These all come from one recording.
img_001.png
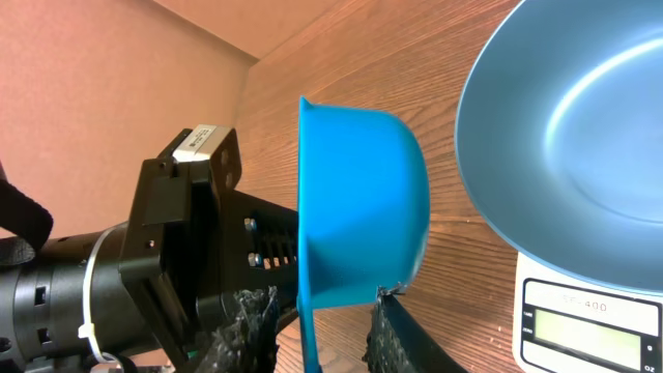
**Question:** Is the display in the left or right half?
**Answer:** right

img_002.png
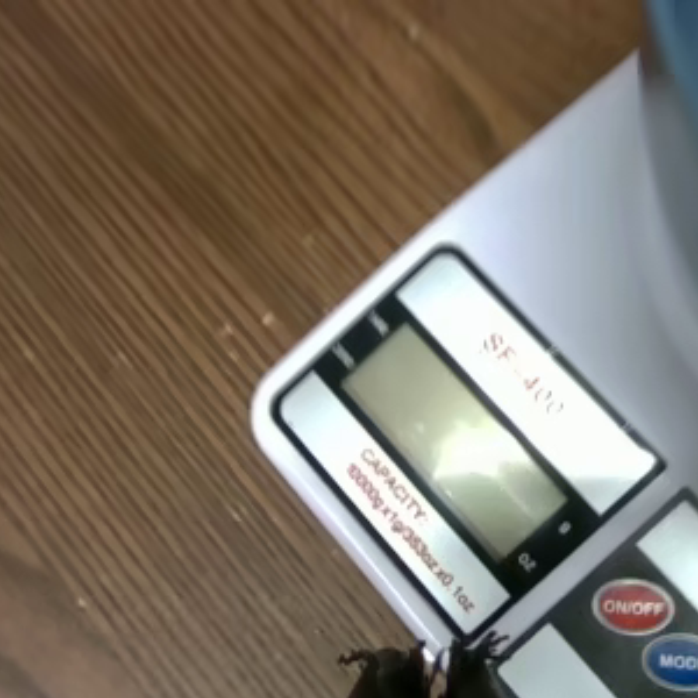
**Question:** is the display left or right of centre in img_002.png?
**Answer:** right

